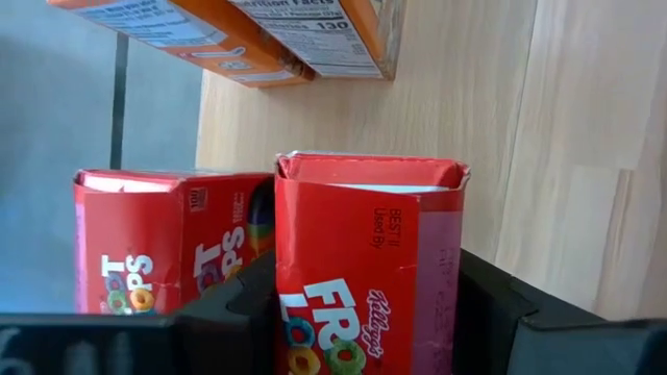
1. Still short of the orange box located at 198,29 after the jaws advance 2 cm straight ahead?
yes
2. What is the separation between the fingertips and the red box located at 369,208?
about 4.8 cm
3. Right or left: which way to slide the gripper toward the orange box located at 198,29?
left
